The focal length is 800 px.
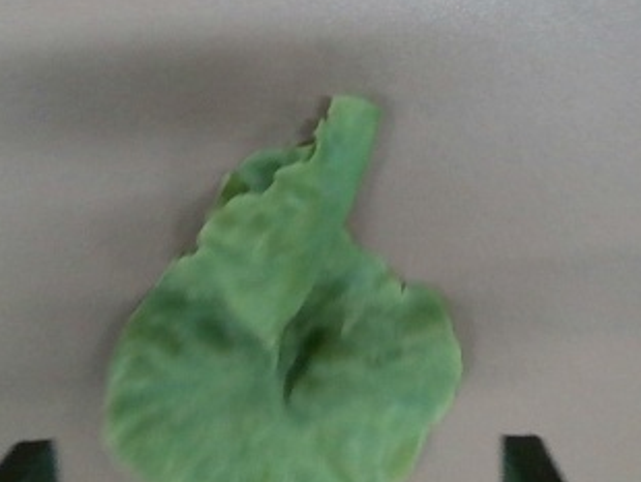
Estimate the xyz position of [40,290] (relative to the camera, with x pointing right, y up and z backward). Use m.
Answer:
(-0.077, -0.013, -0.224)

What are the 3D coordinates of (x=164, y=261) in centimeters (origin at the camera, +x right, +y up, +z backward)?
(-4.3, -0.5, -22.1)

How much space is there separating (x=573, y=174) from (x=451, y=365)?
2.46 inches

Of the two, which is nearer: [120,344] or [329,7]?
[329,7]

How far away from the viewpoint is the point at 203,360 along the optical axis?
22.7cm

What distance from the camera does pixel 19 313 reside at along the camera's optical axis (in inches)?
8.89

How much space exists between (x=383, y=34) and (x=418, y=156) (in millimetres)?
33

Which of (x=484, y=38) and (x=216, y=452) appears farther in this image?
(x=216, y=452)

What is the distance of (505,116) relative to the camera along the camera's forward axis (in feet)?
0.679

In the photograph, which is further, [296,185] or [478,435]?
[478,435]

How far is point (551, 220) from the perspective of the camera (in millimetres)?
215

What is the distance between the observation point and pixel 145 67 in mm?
205

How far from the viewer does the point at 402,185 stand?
0.213 m

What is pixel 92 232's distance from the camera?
21.8 cm

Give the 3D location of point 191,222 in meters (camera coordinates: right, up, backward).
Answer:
(-0.035, 0.005, -0.218)

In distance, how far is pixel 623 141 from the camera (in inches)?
8.20

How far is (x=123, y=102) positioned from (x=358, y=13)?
0.216ft

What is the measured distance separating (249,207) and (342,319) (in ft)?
0.139

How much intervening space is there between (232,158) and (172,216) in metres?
0.023

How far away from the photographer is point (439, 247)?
21.8 centimetres
